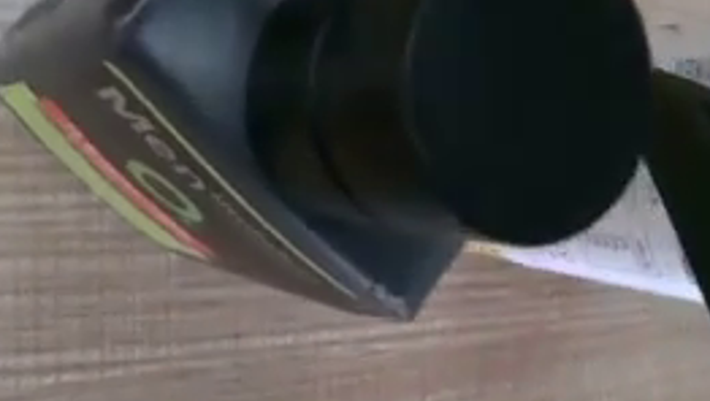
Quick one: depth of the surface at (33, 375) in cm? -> 19.6 cm
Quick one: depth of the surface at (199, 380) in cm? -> 21.9 cm
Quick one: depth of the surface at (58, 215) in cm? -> 19.6 cm
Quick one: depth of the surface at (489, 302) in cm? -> 26.7 cm
